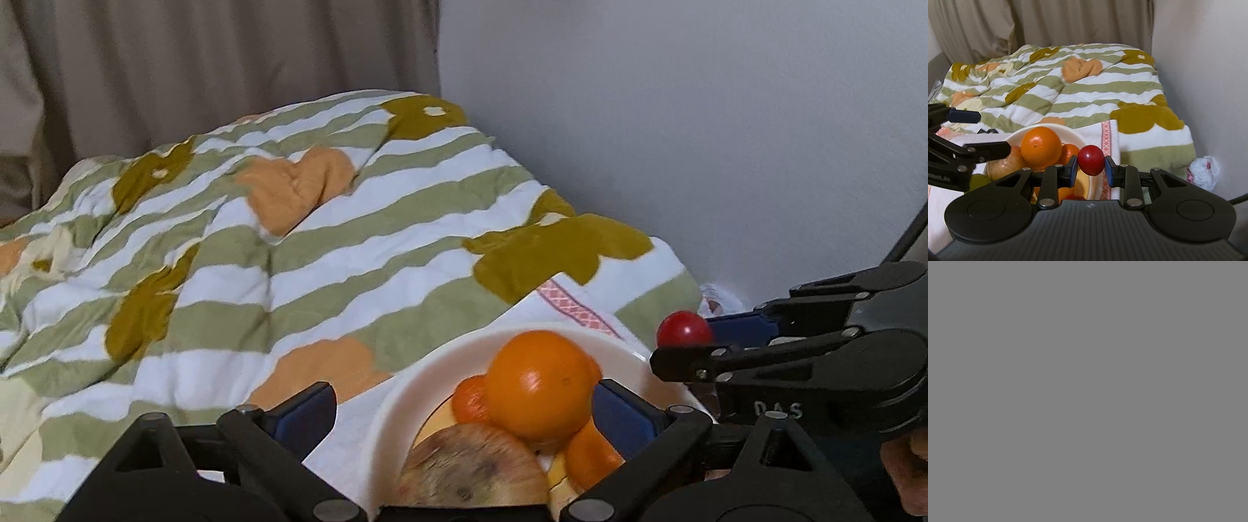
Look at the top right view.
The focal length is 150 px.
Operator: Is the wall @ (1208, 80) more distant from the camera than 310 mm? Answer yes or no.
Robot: yes
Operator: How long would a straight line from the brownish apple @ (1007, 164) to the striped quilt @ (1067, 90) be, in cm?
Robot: around 56.0 cm
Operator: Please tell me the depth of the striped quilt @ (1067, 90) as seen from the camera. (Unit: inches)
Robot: around 27.3 in
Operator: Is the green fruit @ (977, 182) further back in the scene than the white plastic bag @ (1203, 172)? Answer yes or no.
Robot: no
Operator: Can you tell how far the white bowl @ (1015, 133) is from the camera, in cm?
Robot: around 25.1 cm
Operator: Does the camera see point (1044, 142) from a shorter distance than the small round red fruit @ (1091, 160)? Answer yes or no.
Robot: no
